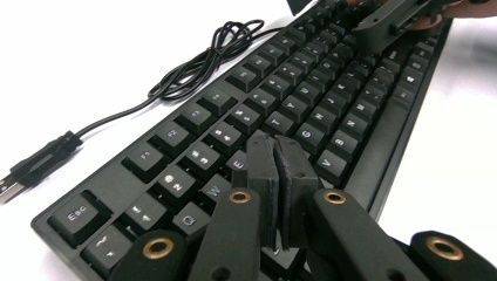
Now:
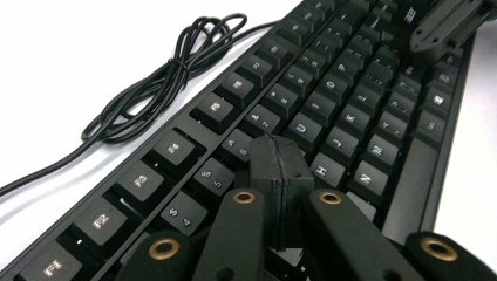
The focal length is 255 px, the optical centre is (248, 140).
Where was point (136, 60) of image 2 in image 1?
[181, 51]
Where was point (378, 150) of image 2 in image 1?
[360, 107]
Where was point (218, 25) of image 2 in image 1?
[241, 28]
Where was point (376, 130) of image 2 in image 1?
[360, 95]
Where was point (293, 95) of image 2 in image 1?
[298, 71]
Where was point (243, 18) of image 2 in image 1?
[260, 22]
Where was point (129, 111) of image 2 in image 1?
[179, 81]
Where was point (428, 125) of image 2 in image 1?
[400, 94]
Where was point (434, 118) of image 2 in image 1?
[406, 91]
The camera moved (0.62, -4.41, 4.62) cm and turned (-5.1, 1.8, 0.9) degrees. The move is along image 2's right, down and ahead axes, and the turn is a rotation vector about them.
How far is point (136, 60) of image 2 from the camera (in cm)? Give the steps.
Same point in image 1: (181, 51)
Lens distortion: small
With the camera's turn undone = (181, 51) rotated by (5.1, -1.8, -0.9) degrees = (168, 25)
Shift in y = 25 − 60 = -35 px
Pixels from centre = 25 − 140 = -115 px
Depth = (focal length × move down − pixels from centre × move ahead) / shift = (255 × (-4.41) − (-115) × 4.62) / (-35) = (-1124.55 − (-531.3)) / (-35) = -593.25 / (-35) = 16.9 cm
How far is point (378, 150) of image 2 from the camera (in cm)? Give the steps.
Same point in image 1: (360, 107)
Lens distortion: small
With the camera's turn undone = (360, 107) rotated by (5.1, -1.8, -0.9) degrees = (352, 82)
Shift in y = 82 − 150 = -68 px
Pixels from centre = 82 − 140 = -58 px
Depth = (focal length × move down − pixels from centre × move ahead) / shift = (255 × (-4.41) − (-58) × 4.62) / (-68) = (-1124.55 − (-267.96)) / (-68) = -856.59 / (-68) = 12.6 cm
